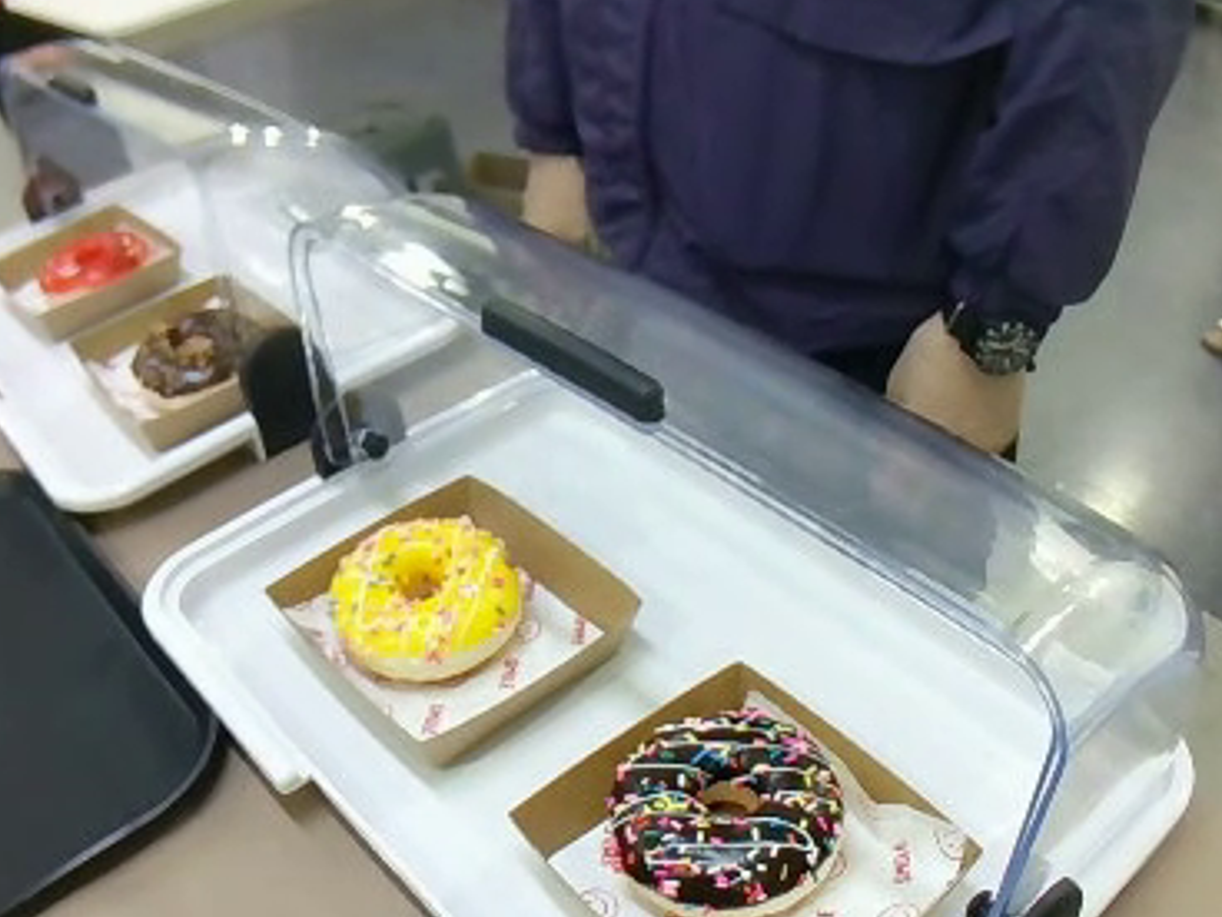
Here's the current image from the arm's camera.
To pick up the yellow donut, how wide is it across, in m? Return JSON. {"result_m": 0.089}
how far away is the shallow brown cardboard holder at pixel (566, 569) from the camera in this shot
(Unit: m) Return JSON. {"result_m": 0.590}
